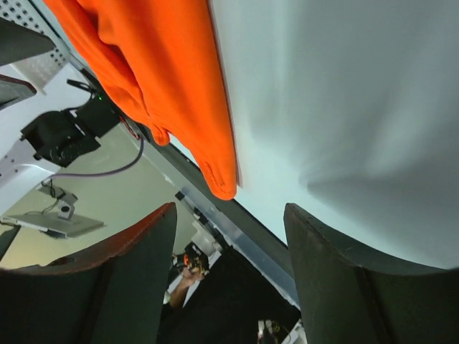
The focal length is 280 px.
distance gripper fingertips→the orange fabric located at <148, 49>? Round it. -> ~9 cm
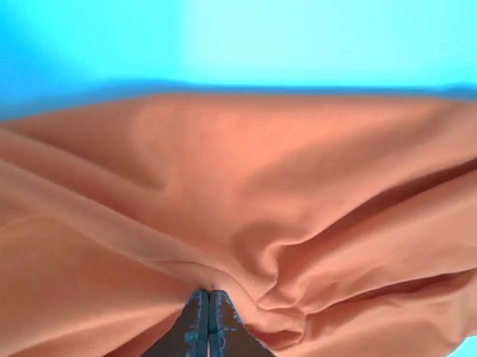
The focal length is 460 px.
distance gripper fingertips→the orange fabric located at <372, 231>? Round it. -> ~9 cm
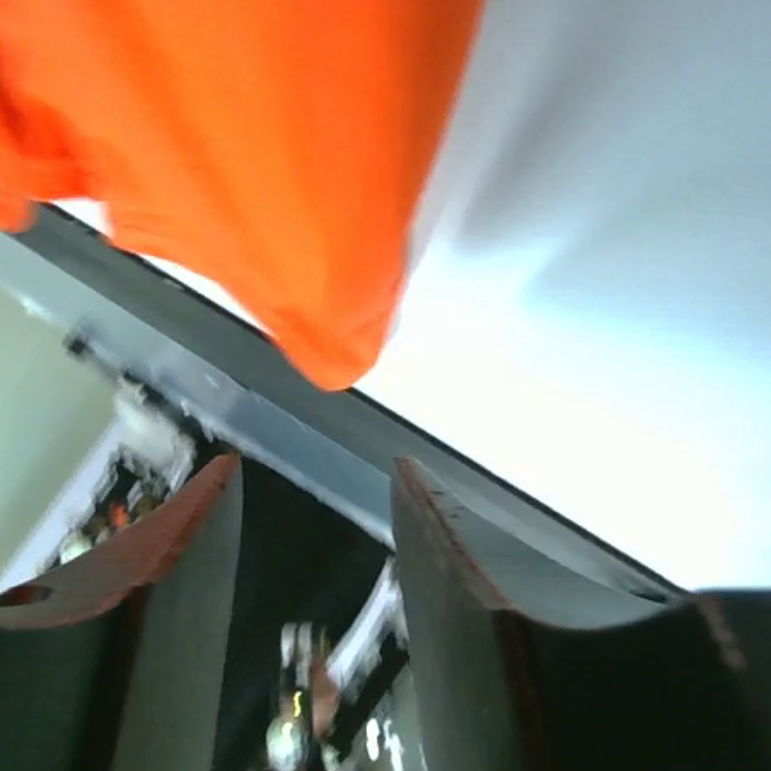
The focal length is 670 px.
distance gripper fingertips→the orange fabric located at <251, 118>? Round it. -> ~8 cm
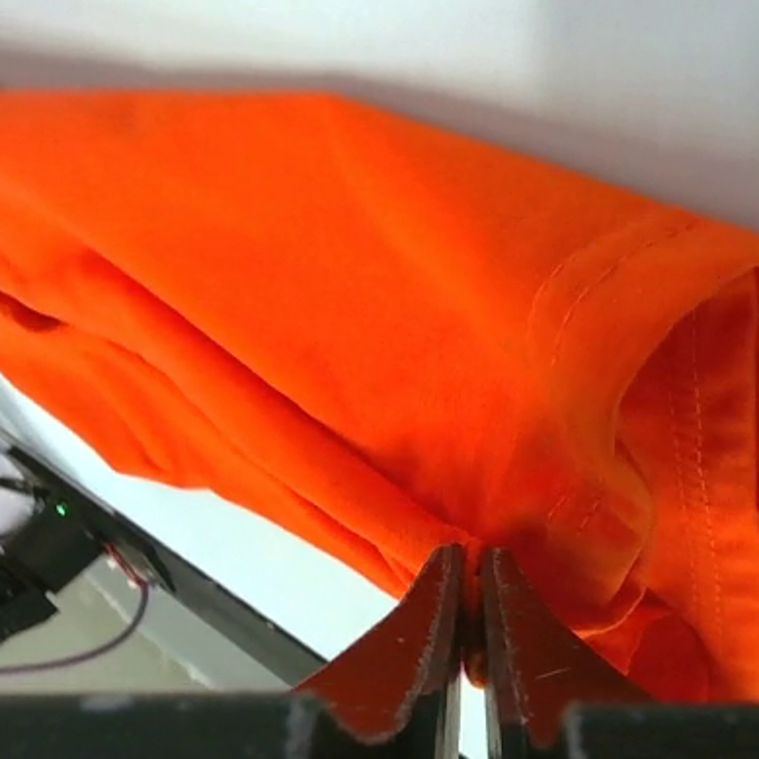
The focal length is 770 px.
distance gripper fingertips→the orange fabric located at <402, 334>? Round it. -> ~5 cm
